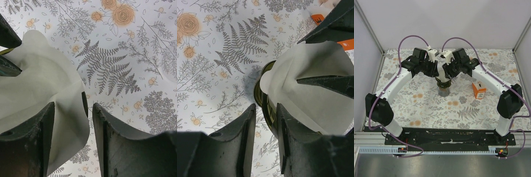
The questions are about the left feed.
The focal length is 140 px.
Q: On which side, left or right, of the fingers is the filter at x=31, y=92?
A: left
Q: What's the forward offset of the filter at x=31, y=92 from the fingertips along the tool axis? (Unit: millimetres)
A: 10
